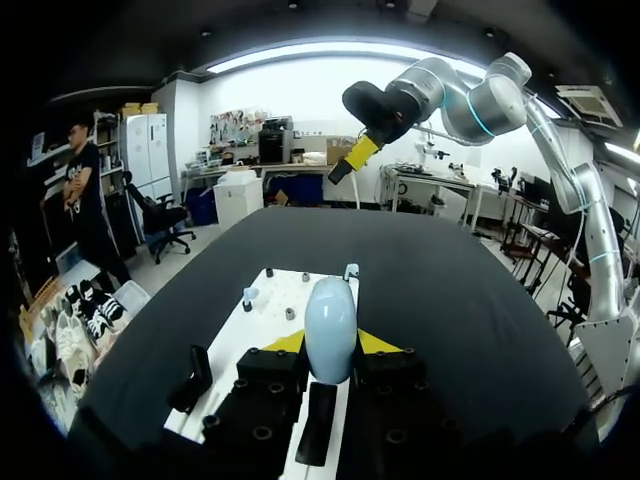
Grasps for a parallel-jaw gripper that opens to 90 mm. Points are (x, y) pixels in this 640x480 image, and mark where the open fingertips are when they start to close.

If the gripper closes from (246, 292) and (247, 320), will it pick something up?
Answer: Yes

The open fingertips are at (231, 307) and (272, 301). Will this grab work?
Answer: Yes

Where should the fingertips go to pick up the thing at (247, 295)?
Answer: [[235, 315], [268, 295]]

